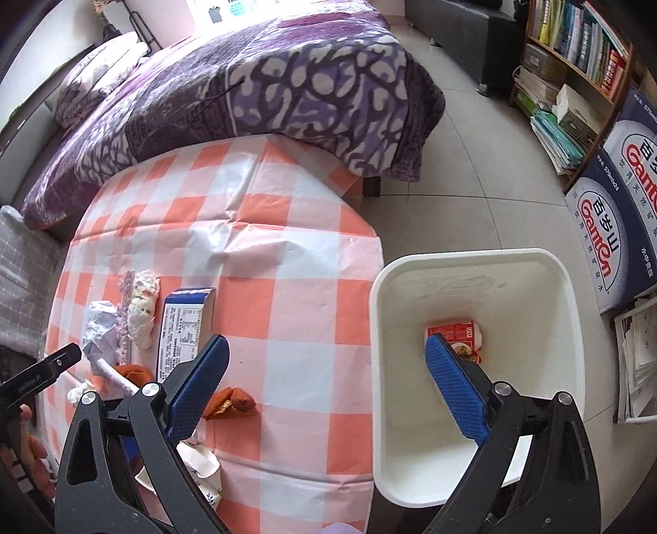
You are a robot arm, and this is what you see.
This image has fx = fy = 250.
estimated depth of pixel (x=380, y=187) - 58.1 cm
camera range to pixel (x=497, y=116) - 66.6 cm
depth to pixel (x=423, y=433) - 31.7 cm
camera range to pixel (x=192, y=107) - 32.3 cm
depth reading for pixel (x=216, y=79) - 29.8 cm
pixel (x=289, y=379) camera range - 19.1 cm
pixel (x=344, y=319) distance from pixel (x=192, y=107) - 41.9 cm
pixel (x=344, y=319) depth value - 20.5 cm
